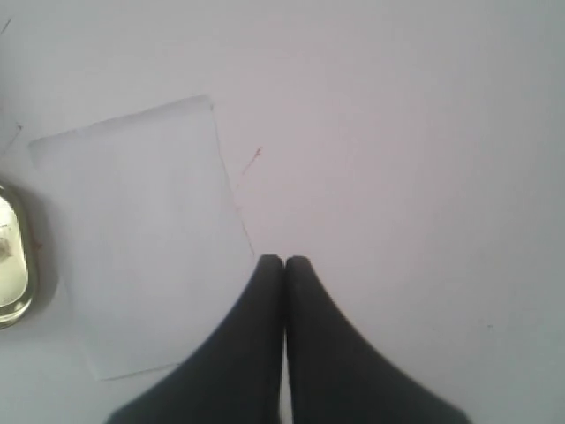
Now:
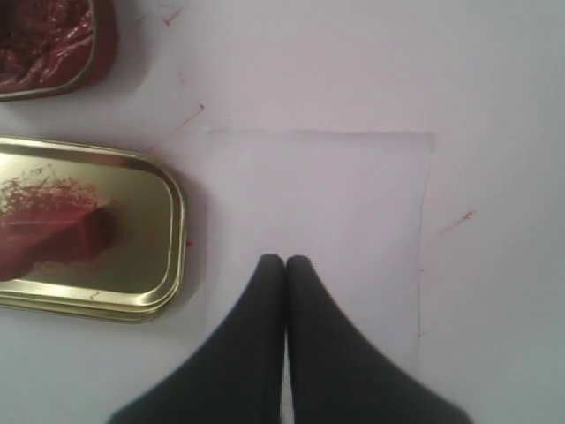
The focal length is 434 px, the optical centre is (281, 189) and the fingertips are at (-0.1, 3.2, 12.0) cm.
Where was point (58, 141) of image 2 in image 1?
out of view
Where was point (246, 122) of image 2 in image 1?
[59, 128]
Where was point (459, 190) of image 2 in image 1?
[244, 134]
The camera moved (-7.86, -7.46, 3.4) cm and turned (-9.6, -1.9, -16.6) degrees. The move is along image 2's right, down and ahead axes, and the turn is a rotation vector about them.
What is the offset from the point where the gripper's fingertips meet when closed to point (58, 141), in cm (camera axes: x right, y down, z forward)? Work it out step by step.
Match in image 1: out of view, so can't triangulate
Depth: about 21.1 cm
Right of the camera = (x - centre x) * depth / focal length = (58 - 281) * 21.1 / 434 = -10.8 cm
Down from the camera = (y - centre y) * depth / focal length = (141 - 189) * 21.1 / 434 = -2.3 cm
Offset = (right, down, depth) - fingertips = (-10.8, -2.3, 21.1) - (-0.1, 3.2, 12.0) = (-10.7, -5.5, 9.1) cm
Between the fingers? no
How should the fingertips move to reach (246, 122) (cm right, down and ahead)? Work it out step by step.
Match in image 1: (59, 128)
Lens distortion: small
Corrected for the turn = (59, 128) rotated by (9.6, 1.9, 16.6) degrees = (104, -8)
Parallax in x = 104 - 246 = -142 px
Pixels from centre = 104 - 281 = -177 px
Depth = (focal length * move right - pixels from centre * move ahead) / parallax = (434 * (-7.86) - (-177) * 3.4) / (-142) = (-3411.24 - (-601.8)) / (-142) = -2809.44 / (-142) = 19.8 cm
Right of the camera = (x - centre x) * depth / focal length = (246 - 281) * 19.8 / 434 = -1.6 cm
Down from the camera = (y - centre y) * depth / focal length = (122 - 189) * 19.8 / 434 = -3.1 cm
Offset = (right, down, depth) - fingertips = (-1.6, -3.1, 19.8) - (-0.1, 3.2, 12.0) = (-1.5, -6.3, 7.8) cm
Between the fingers? no
